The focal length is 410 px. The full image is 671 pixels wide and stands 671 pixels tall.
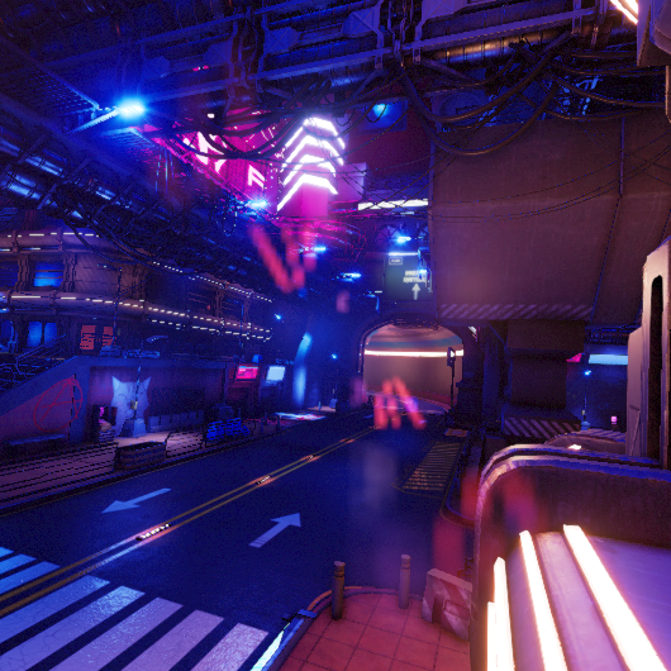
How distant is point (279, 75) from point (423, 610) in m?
15.0

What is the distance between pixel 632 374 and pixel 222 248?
23785 millimetres

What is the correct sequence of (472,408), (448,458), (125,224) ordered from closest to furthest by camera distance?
1. (125,224)
2. (448,458)
3. (472,408)

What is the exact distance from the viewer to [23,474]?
16378 mm

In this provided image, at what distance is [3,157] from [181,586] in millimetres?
13412

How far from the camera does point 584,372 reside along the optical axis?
40.5 metres

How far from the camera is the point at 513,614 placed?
1.00 meters

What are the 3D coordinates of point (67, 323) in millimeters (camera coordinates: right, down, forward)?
(-19545, -847, 30390)

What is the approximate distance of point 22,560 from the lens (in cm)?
1026

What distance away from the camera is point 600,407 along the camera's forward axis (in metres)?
39.8

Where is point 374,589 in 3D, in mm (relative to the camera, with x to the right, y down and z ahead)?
(913, 5931, 9347)

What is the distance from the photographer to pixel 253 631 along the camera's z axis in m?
8.00

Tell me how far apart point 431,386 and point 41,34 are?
64.8 metres

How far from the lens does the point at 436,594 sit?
829 cm

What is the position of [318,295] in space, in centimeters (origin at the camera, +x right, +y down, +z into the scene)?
(-150, -359, 3700)

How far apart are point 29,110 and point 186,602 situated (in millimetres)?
14682

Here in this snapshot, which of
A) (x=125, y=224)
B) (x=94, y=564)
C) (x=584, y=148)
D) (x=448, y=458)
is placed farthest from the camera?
(x=448, y=458)

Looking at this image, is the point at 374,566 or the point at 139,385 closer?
the point at 374,566

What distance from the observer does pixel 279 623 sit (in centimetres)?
826

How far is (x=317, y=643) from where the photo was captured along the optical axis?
744 centimetres

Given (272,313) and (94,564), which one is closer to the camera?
(94,564)

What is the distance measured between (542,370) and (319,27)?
1447cm

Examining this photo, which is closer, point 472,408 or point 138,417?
point 138,417
